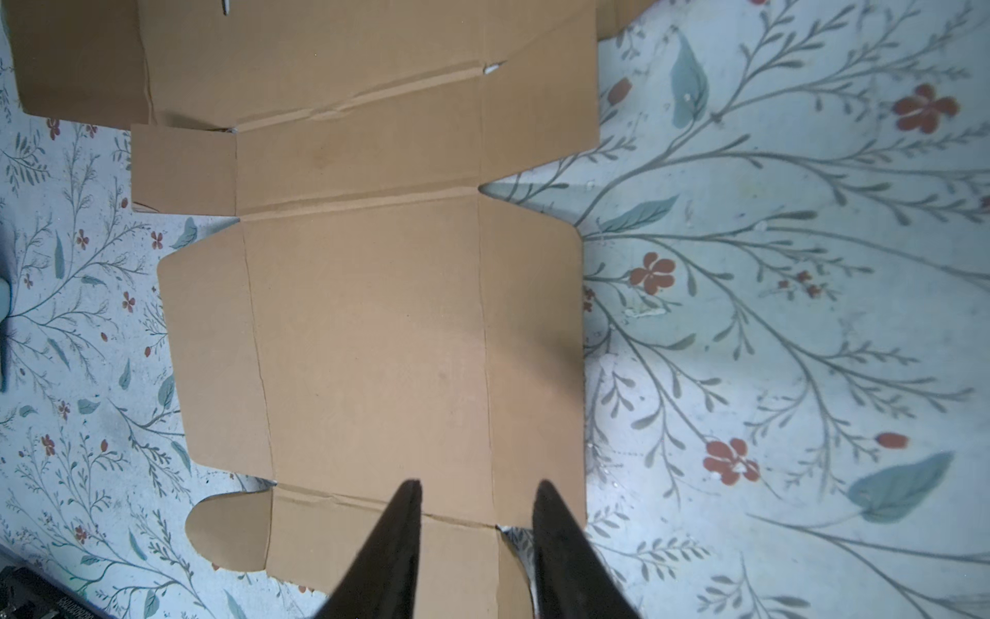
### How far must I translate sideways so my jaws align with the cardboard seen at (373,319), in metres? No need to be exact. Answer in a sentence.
The left/right displacement of the cardboard seen at (373,319) relative to the tool tip is 0.06 metres left.

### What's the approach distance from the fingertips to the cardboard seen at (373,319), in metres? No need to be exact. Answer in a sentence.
Along the gripper's pointing direction, the cardboard seen at (373,319) lies ahead of the fingertips by 0.10 metres.

